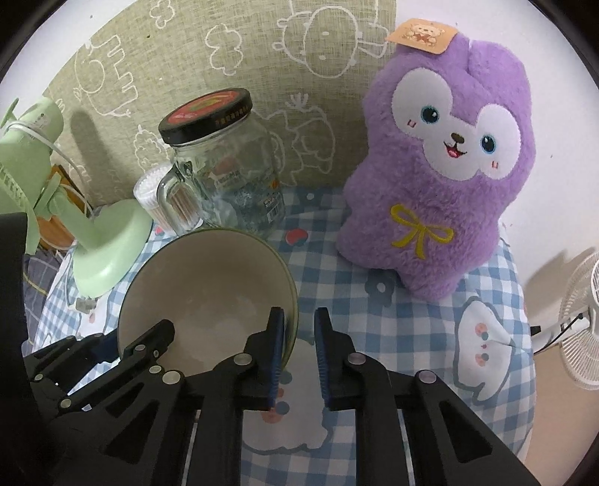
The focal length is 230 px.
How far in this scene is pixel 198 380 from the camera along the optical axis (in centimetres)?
6.7

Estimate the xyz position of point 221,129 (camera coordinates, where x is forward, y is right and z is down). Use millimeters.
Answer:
(124, -49, -80)

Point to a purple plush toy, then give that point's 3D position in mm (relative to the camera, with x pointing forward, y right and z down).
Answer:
[442, 161], at (105, 82, -55)

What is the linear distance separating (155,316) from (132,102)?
0.795ft

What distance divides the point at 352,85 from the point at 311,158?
0.093 m

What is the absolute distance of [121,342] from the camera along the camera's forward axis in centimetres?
11.2

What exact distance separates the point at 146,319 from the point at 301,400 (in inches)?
5.05

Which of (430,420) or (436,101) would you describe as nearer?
(430,420)

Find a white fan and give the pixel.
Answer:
(577, 318)

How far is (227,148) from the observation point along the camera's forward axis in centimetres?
13.8

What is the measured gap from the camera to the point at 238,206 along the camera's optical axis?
0.579 feet

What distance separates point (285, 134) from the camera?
0.682 ft

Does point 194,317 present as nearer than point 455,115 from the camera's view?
No

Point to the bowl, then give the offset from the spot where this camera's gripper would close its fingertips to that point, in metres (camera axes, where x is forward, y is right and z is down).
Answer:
(210,284), offset (0.043, -0.070, -0.015)

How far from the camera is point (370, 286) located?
0.188m

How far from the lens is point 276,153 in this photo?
0.750 feet

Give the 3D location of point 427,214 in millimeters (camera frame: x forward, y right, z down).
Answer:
(124, 79, -26)

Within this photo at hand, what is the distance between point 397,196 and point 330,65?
12.7 cm

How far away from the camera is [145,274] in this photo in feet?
0.472

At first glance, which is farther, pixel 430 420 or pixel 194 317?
pixel 194 317
